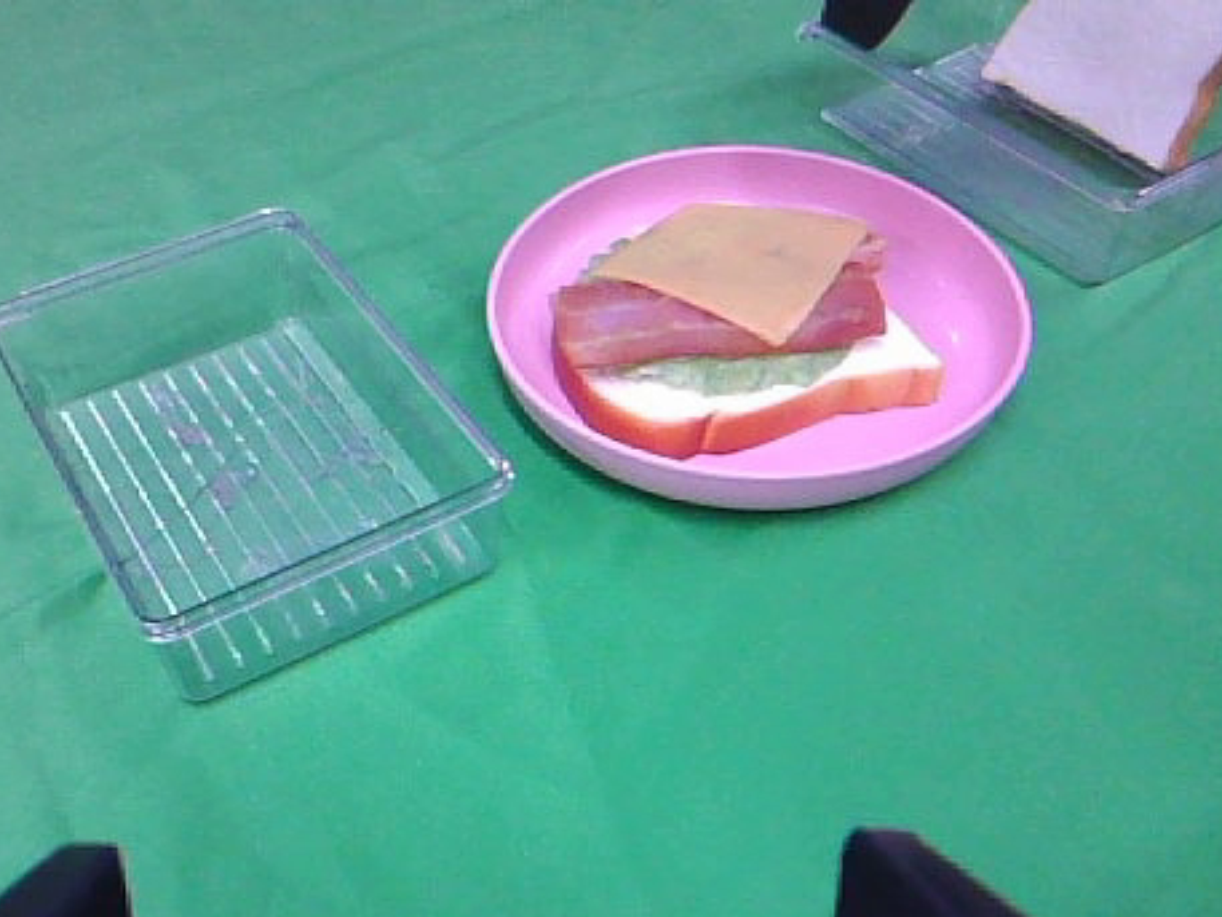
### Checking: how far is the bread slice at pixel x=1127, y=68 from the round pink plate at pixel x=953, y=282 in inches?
6.4 in

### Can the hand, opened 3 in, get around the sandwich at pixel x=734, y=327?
No

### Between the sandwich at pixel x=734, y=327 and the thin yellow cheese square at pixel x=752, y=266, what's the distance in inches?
1.6 in

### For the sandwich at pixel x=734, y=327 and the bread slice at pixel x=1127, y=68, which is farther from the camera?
The bread slice

